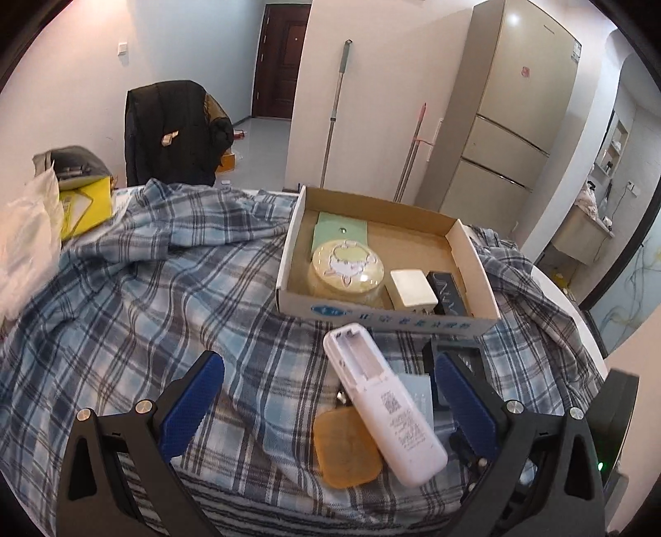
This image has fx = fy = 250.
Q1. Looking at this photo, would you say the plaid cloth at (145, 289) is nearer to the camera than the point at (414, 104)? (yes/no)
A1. yes

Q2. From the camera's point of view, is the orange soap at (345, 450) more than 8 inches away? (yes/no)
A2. no

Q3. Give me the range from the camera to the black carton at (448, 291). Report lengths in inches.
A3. Close to 10.9 inches.

